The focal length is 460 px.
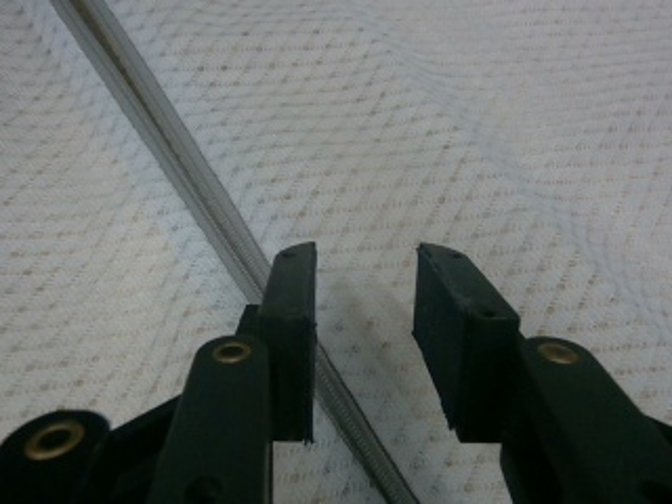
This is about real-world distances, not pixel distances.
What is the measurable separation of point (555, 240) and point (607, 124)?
0.160 feet

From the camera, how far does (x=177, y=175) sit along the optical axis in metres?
0.142

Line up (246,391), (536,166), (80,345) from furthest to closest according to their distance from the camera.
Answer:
1. (536,166)
2. (80,345)
3. (246,391)

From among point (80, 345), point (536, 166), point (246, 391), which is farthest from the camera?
point (536, 166)

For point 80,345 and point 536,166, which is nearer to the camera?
point 80,345

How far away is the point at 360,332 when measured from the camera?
0.407 ft

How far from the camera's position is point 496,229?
0.136 m

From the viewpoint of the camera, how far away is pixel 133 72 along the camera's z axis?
0.156 metres

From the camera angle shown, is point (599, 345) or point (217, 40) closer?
point (599, 345)

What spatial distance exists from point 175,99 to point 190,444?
5.09 inches

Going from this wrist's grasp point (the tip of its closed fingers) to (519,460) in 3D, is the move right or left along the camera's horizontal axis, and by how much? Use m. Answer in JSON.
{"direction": "right", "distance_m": 0.020}

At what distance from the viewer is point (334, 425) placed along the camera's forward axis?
11.5 cm

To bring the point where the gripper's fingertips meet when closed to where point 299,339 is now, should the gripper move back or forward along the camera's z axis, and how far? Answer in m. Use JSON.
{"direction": "back", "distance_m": 0.039}

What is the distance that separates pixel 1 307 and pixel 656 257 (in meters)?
0.188

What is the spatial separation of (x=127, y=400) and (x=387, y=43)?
14.1cm

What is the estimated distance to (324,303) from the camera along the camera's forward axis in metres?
0.127

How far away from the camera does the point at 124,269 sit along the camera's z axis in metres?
0.130

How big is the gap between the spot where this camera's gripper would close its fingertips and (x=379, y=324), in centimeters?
1.9

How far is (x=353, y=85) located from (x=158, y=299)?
94 millimetres

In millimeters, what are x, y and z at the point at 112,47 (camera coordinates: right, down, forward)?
(-80, -73, 160)

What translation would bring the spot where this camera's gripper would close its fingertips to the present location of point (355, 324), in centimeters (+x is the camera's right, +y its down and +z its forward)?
(-0.1, 1.3, 1.2)

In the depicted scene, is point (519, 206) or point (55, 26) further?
point (55, 26)

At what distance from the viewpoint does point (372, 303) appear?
127mm

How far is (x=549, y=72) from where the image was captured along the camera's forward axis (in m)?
0.159

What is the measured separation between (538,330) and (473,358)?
2.58 inches

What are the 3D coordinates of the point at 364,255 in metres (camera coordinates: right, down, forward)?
(0.008, 0.001, 0.133)

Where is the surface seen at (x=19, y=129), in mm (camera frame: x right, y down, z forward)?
(-104, -40, 147)
